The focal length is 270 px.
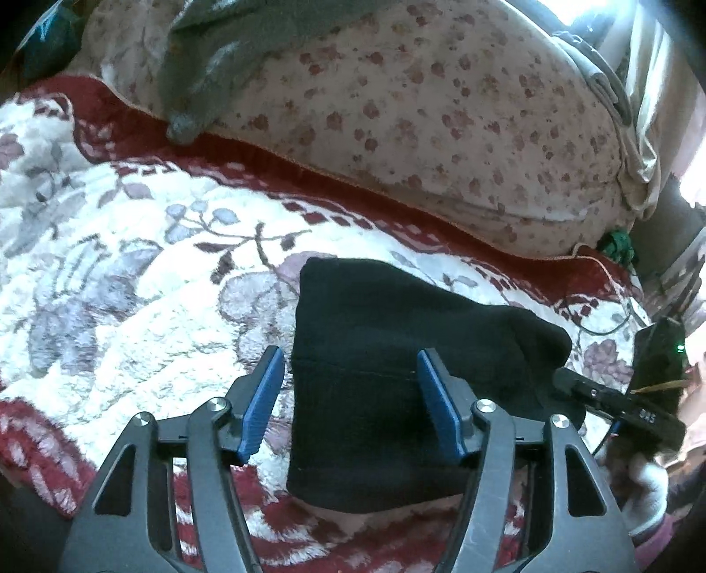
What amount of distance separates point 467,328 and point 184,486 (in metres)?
0.204

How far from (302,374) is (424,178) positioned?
1.251 ft

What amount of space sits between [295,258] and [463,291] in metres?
0.193

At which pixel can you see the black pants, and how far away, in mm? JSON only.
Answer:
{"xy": [397, 352], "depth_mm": 143}

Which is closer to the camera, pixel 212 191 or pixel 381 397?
pixel 381 397

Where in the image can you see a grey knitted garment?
(198, 66)

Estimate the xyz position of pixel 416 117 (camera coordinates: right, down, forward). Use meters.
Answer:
(0.110, -0.282, 0.372)

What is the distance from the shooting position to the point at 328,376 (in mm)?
132

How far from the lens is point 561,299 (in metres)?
0.448

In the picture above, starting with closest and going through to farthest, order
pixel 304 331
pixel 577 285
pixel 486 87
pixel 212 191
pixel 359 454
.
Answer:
pixel 359 454 < pixel 304 331 < pixel 212 191 < pixel 486 87 < pixel 577 285

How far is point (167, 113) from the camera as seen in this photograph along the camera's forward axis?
0.964 feet

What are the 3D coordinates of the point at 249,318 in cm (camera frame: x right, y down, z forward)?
(-7.0, 2.0, 18.0)

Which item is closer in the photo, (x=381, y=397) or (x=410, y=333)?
(x=381, y=397)

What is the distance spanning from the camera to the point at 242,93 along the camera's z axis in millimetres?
316

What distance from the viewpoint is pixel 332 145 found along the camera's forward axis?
1.221 ft

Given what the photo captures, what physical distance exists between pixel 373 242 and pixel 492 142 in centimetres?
34.4

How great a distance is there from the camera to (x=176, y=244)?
0.626ft

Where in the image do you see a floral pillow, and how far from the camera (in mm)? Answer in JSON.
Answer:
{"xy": [441, 110], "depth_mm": 375}

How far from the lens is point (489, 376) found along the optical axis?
147mm

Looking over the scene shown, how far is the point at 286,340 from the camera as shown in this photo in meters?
0.179
